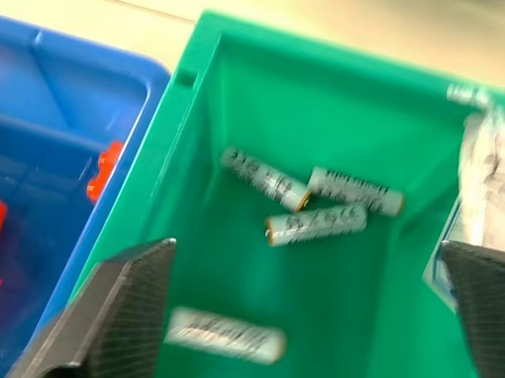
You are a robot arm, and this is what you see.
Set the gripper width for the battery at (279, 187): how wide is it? about 0.5 in
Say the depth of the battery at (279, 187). about 7.9 in
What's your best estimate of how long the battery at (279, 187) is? about 2.0 in
